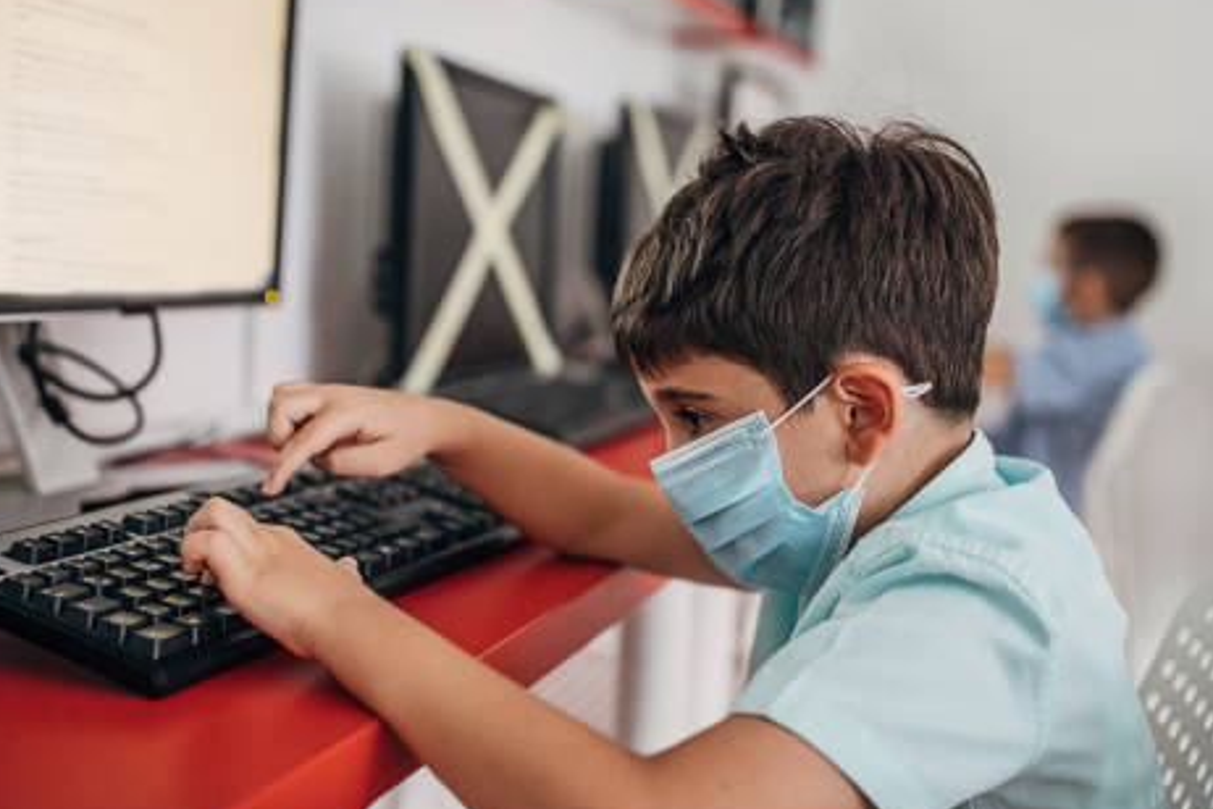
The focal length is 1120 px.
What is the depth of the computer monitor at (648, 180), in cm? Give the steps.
Edges: (713, 116), (597, 284)
True size ~ 32.5 cm
Apparent size = sqrt((713 - 597)**2 + (284 - 116)**2) = 204 px
Depth = focal length * true size / apparent size = 1120 * 32.5 / 204 = 178.4 cm
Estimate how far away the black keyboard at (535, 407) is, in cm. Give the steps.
Edges: (435, 393), (638, 388)
True size ~ 22.6 cm
Apparent size = sqrt((638 - 435)**2 + (393 - 388)**2) = 203 px
Depth = focal length * true size / apparent size = 1120 * 22.6 / 203 = 124.7 cm
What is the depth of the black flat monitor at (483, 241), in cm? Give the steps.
Edges: (429, 50), (423, 393)
True size ~ 38.4 cm
Apparent size = sqrt((429 - 423)**2 + (393 - 50)**2) = 343 px
Depth = focal length * true size / apparent size = 1120 * 38.4 / 343 = 125.4 cm
